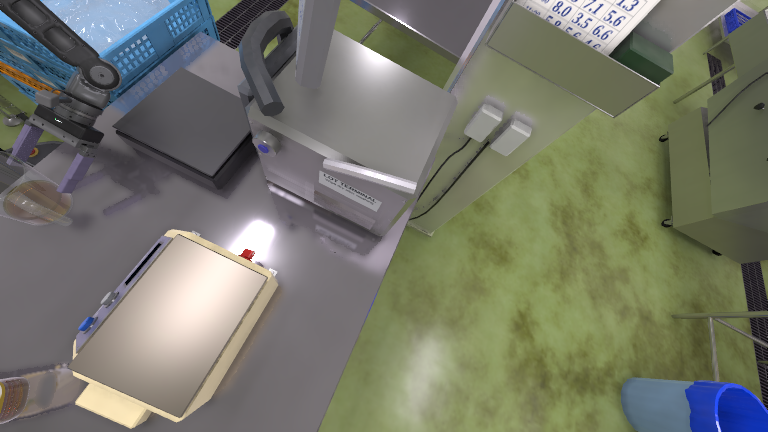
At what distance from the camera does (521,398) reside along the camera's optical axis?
1.57 meters

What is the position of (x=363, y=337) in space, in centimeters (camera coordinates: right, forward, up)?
(-10.8, 148.8, -64.1)

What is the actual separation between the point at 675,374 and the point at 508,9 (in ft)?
8.47

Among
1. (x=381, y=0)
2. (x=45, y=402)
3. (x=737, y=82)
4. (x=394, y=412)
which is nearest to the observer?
(x=45, y=402)

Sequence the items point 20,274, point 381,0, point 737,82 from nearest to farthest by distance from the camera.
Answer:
point 20,274 < point 381,0 < point 737,82

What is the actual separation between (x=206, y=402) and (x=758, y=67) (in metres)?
3.88

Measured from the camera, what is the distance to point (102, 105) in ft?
2.08

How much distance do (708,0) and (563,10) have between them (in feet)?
0.77

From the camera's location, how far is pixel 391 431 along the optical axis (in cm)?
136.9

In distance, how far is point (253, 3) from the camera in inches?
83.90

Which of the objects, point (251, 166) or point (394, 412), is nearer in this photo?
point (251, 166)

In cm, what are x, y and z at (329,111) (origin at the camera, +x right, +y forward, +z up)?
(-11.7, 60.7, 22.5)

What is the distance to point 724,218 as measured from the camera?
1947mm

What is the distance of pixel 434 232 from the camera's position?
1.81 m

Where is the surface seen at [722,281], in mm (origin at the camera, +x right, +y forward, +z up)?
(2753, 2293, -533)

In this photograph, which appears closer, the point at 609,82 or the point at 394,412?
the point at 609,82

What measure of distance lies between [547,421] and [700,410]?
67.7 cm

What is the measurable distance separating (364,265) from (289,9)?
233.6cm

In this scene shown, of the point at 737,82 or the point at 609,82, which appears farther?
the point at 737,82

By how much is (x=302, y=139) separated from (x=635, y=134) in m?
3.42

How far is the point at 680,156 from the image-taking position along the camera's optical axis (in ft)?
8.01

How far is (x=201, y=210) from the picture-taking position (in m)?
0.76

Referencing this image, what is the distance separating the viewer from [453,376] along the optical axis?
5.014ft
